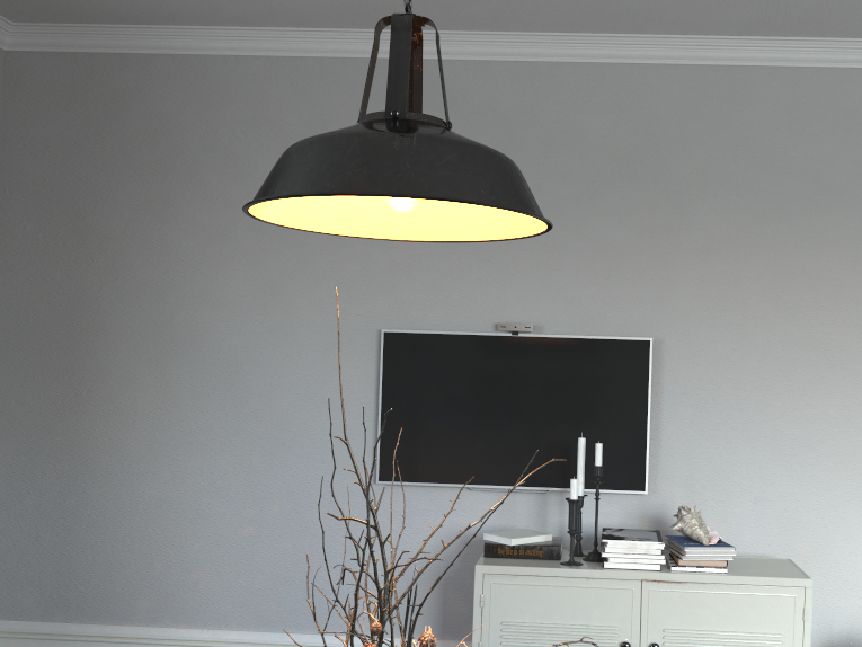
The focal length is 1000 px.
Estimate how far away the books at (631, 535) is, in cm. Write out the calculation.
Edges: (601, 535), (658, 534)
Actual size ≈ 20.5 cm
Size in pixels = √((658 − 601)² + (535 − 534)²) = 57 px
Distance from the camera = focal length × actual size / size in pixels = 1000 × 20.5 / 57 = 359.6 cm
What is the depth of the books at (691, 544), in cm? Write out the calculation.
Edges: (663, 540), (735, 550)
Actual size ≈ 25.9 cm
Size in pixels = √((735 − 663)² + (550 − 540)²) = 73 px
Distance from the camera = focal length × actual size / size in pixels = 1000 × 25.9 / 73 = 354.8 cm
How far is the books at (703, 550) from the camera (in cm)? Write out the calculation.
Edges: (664, 545), (735, 550)
Actual size ≈ 25.4 cm
Size in pixels = √((735 − 664)² + (550 − 545)²) = 71 px
Distance from the camera = focal length × actual size / size in pixels = 1000 × 25.4 / 71 = 357.7 cm
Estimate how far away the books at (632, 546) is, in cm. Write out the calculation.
Edges: (601, 545), (664, 546)
Actual size ≈ 22.5 cm
Size in pixels = √((664 − 601)² + (546 − 545)²) = 63 px
Distance from the camera = focal length × actual size / size in pixels = 1000 × 22.5 / 63 = 357.1 cm
